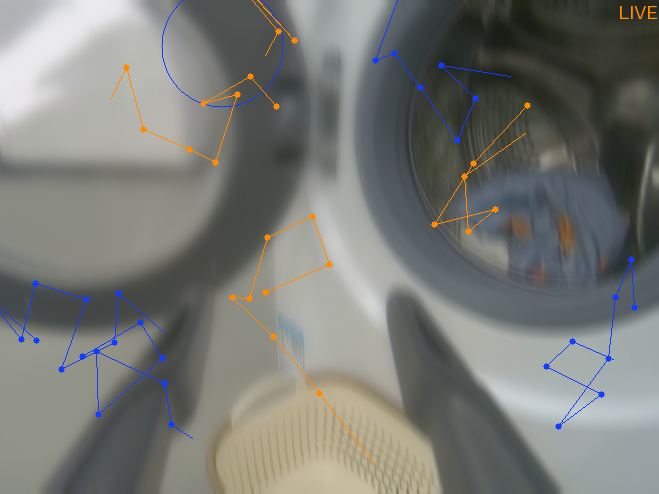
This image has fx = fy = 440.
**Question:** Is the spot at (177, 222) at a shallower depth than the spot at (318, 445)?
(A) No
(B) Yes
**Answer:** B

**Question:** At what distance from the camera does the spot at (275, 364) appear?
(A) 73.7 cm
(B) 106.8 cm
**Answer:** A

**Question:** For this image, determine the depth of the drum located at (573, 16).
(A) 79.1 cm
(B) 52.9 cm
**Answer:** B

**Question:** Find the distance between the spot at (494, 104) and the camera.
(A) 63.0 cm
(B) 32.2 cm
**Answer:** A

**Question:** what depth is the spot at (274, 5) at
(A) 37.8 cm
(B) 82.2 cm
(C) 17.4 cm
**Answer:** A

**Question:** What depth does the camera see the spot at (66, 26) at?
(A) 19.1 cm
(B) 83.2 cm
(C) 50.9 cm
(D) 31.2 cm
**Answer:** D

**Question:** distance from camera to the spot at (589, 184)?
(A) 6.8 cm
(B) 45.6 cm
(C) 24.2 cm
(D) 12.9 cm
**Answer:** B

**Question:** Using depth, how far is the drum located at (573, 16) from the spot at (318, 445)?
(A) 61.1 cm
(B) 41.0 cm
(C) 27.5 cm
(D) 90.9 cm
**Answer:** A

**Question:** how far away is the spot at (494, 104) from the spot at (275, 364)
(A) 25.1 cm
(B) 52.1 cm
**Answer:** B

